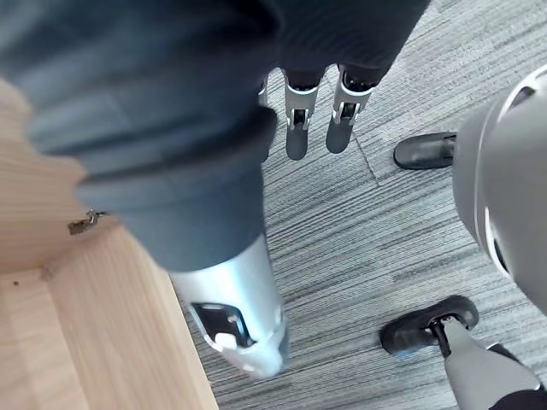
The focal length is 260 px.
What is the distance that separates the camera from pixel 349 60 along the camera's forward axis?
7.3cm

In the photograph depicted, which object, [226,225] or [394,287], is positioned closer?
[226,225]

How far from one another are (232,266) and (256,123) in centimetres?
4.1

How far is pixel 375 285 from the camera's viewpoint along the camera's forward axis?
1.833 ft

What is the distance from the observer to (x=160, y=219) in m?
0.064

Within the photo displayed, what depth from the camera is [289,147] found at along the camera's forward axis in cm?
18.9

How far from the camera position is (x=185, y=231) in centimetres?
6.5

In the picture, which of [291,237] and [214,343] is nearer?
[214,343]

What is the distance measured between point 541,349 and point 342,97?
0.664 m

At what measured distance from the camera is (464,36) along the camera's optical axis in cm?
50.4

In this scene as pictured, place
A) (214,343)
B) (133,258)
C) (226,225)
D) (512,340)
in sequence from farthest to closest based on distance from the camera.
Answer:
(133,258), (512,340), (214,343), (226,225)

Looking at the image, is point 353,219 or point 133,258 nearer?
point 353,219

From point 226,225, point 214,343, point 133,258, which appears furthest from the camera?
point 133,258

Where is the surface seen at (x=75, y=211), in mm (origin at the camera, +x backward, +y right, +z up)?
(-534, -391, 5)

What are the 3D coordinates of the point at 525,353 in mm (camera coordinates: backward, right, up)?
(-479, 490, -264)

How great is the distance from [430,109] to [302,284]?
1.491 feet

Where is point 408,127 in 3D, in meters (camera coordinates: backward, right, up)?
(-0.538, 0.293, 0.179)

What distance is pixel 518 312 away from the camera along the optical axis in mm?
484

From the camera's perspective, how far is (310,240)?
0.600 meters

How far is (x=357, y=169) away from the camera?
1.866 feet

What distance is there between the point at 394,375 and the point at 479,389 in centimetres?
25.9

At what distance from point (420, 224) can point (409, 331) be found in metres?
0.214

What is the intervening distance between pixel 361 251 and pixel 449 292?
182 millimetres
